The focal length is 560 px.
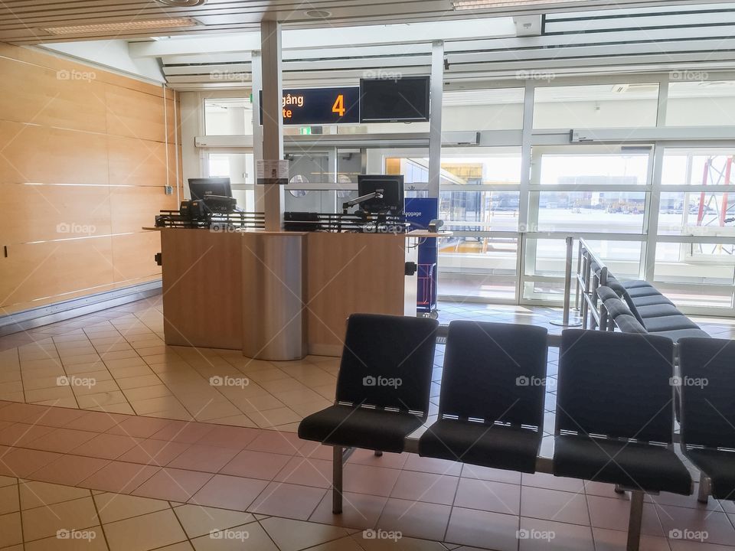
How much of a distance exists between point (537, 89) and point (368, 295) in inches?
157

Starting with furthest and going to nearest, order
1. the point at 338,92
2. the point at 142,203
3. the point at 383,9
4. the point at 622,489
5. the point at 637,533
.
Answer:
1. the point at 142,203
2. the point at 338,92
3. the point at 383,9
4. the point at 622,489
5. the point at 637,533

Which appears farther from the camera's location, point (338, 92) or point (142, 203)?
point (142, 203)

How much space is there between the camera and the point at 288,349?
16.3 ft

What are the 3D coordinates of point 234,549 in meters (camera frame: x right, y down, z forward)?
(-0.55, 1.14, 2.31)

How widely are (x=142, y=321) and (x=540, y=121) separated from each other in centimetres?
548

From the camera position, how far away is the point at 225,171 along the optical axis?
8734mm

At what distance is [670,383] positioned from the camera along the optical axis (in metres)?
2.42

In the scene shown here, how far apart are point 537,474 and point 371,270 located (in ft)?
7.86

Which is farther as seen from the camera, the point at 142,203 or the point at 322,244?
the point at 142,203

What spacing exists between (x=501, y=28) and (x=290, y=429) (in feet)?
16.1

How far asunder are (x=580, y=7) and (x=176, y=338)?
4650 mm

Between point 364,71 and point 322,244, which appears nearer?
point 322,244

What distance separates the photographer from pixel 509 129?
7.25 m

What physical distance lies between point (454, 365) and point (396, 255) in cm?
223

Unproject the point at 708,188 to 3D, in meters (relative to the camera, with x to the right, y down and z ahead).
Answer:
(4.14, -1.06, 6.77)

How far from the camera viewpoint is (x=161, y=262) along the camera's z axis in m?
5.45

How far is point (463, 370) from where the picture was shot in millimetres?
2689

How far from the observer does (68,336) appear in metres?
5.77

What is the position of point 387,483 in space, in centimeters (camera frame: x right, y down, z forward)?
(10, 107, 286)

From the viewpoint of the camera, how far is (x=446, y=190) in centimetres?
752

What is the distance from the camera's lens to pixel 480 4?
4.48 m

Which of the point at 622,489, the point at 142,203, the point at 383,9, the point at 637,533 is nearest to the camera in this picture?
the point at 637,533
